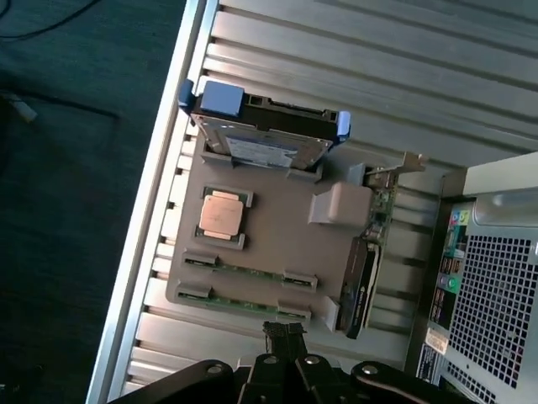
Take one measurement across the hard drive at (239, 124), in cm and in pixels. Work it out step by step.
Actual size ≈ 10.4 cm
Opposite edges: (188, 113), (333, 146)
Size in pixels = √((333 − 188)² + (146 − 113)²) = 149 px
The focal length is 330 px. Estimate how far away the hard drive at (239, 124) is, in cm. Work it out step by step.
Depth = focal length × actual size / size in pixels = 330 × 10.4 / 149 = 23.0 cm
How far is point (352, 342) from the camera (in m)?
0.376
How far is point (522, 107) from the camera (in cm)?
39.8
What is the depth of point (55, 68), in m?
1.255
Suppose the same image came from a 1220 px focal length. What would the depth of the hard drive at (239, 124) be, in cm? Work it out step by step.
Depth = focal length × actual size / size in pixels = 1220 × 10.4 / 149 = 85.2 cm
